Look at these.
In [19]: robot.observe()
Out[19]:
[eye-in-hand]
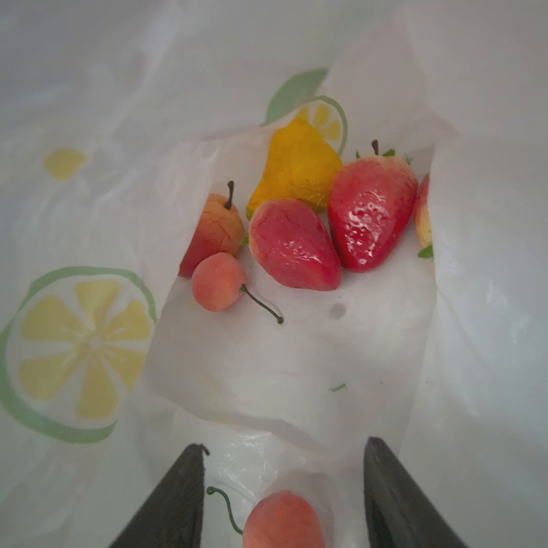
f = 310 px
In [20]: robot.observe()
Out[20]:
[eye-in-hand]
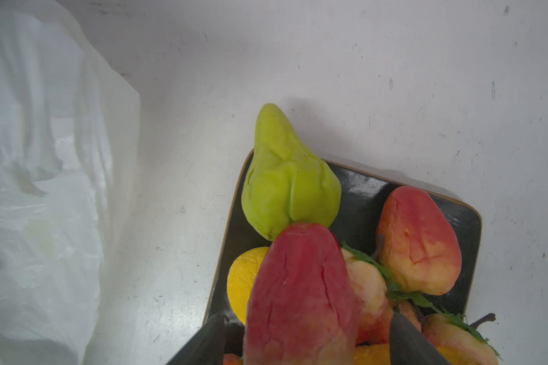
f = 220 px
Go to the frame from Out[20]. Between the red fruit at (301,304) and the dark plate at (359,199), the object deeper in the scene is the dark plate.
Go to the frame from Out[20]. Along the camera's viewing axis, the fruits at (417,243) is 5.7 inches out.
